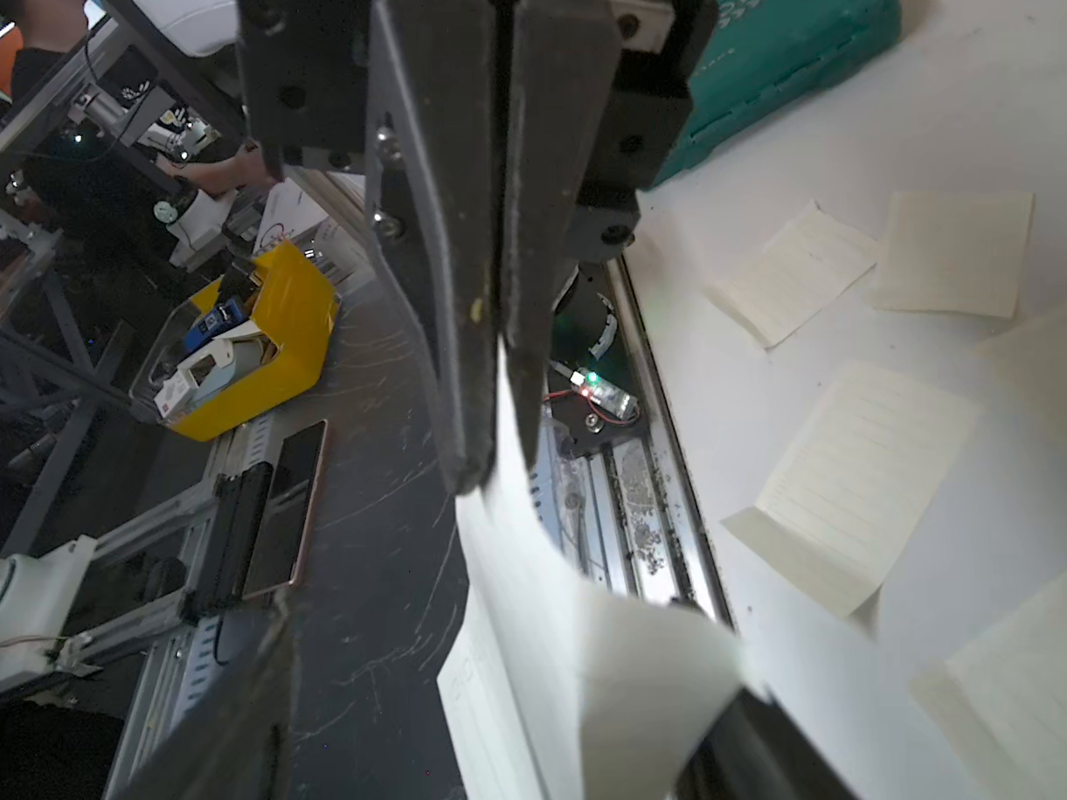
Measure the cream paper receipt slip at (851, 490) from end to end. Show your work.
Physical span ≈ 12.6 cm
Edge pixels: (783, 576), (933, 387)
Span in pixels = √((933 − 783)² + (576 − 387)²) = 241 px
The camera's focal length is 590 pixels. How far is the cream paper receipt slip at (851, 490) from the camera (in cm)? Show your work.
Distance = focal length × physical span / span in pixels = 590 × 12.6 / 241 = 30.8 cm
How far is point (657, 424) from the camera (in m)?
0.413
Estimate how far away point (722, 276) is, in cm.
44.7
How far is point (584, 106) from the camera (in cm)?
12.6
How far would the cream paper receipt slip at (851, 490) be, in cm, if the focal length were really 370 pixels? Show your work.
Distance = focal length × physical span / span in pixels = 370 × 12.6 / 241 = 19.3 cm
